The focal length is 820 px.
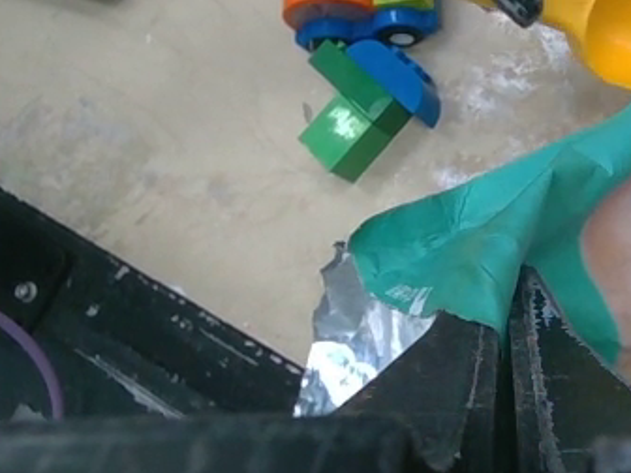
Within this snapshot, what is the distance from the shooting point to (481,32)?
0.491 meters

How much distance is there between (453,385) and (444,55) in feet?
1.422

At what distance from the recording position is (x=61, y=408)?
0.580 meters

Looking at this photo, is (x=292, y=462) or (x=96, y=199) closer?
(x=292, y=462)

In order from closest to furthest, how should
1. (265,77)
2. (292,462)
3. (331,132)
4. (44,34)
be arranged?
1. (292,462)
2. (331,132)
3. (265,77)
4. (44,34)

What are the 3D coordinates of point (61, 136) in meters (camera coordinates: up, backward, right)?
(0.073, -0.637, -0.177)

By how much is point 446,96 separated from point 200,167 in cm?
17.7

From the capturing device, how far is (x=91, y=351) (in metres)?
0.584

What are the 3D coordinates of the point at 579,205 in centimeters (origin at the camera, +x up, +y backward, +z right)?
(0.6, -14.5, 4.8)

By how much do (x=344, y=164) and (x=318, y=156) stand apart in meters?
0.016

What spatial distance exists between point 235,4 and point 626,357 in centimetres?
49.0

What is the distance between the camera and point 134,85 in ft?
2.012

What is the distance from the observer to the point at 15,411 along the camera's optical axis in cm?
60.0

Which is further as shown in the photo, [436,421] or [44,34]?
[44,34]

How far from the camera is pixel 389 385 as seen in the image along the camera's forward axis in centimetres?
9.4

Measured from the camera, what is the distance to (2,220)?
0.628m

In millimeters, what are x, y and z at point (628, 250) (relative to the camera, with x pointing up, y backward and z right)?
(-3, -151, 60)

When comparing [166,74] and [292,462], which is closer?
[292,462]

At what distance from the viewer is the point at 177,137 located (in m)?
0.587

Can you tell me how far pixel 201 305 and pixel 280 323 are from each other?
0.193 ft

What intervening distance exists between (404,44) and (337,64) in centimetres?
4.7

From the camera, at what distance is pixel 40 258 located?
0.609 meters

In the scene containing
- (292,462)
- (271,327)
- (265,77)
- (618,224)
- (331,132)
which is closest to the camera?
(292,462)
